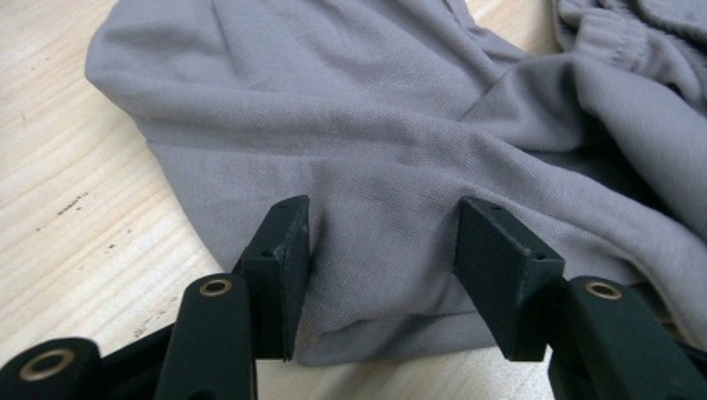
From the viewpoint of this photo, the surface at column 417, row 292 is 9.5 cm away.
Seen from the camera, the surface at column 260, row 47 lies further off than the surface at column 602, row 77 by about 2.8 cm.
The real-world distance between the surface at column 10, row 195 and the surface at column 671, row 277 is approximately 22.4 cm.
The straight-line distance between the surface at column 260, row 47 and the surface at column 54, row 179 is 9.8 cm.
The range from the camera to the surface at column 10, row 195 is 14.0 cm.
